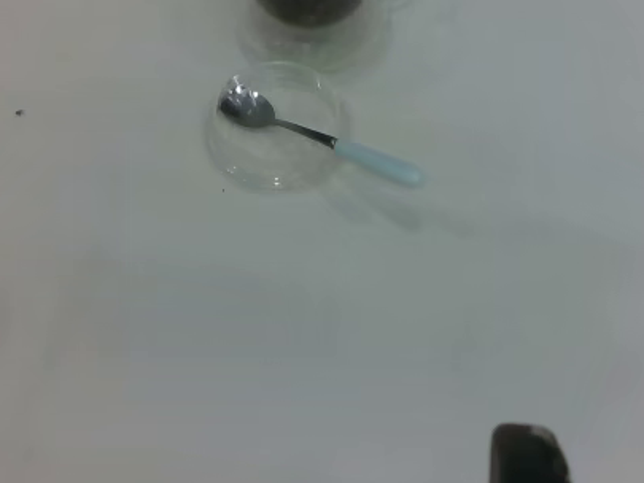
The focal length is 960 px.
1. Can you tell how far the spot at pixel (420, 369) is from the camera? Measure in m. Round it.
0.49 m, roughly.
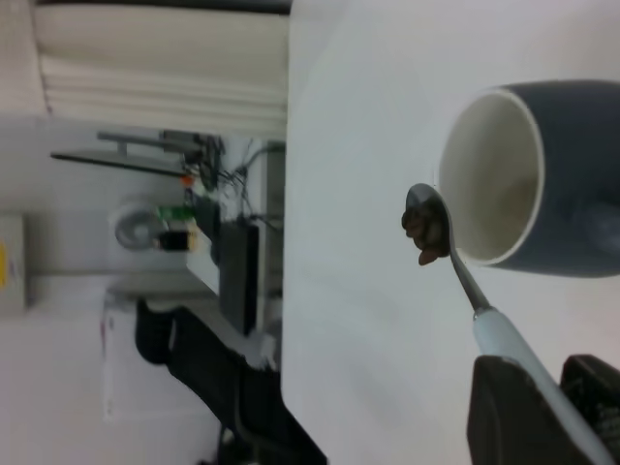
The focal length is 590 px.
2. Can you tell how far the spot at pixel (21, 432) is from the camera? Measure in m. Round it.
2.46 m, roughly.
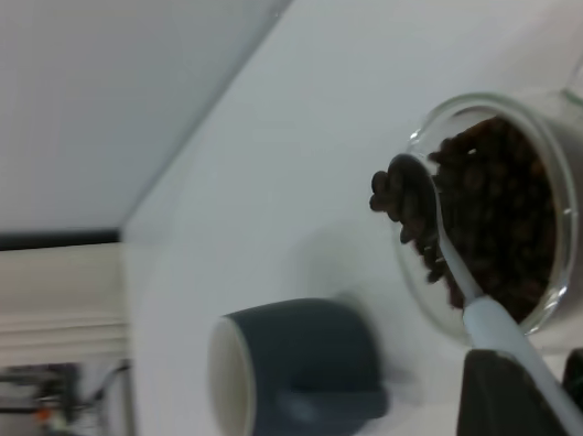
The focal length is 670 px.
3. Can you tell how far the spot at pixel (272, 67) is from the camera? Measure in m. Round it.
0.53 m, roughly.
